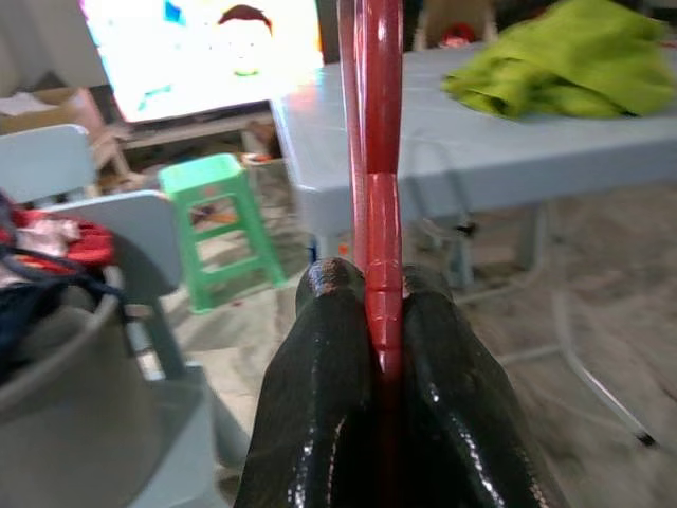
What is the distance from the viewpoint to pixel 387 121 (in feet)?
0.27

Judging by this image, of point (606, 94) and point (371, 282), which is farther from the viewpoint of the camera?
point (606, 94)

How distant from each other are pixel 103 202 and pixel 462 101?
1.814 ft

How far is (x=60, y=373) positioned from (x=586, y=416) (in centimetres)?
101.5

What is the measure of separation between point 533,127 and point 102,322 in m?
0.53

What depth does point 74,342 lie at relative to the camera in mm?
475

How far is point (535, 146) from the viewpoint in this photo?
37.1 cm

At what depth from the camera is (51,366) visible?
446 mm

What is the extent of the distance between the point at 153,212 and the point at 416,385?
709 millimetres

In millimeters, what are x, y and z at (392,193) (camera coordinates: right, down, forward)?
(10, -12, 82)

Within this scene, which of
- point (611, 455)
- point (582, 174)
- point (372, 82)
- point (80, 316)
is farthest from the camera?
point (611, 455)

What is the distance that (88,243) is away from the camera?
23.85 inches

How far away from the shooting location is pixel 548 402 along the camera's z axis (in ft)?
3.24

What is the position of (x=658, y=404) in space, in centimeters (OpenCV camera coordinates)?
(72.0, 34.0, 95.3)

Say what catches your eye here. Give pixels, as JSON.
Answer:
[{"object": "red hanger", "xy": [378, 158]}]

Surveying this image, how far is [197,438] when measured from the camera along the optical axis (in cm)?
70.4

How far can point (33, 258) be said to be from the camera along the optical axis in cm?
53.7

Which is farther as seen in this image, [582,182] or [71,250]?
[71,250]
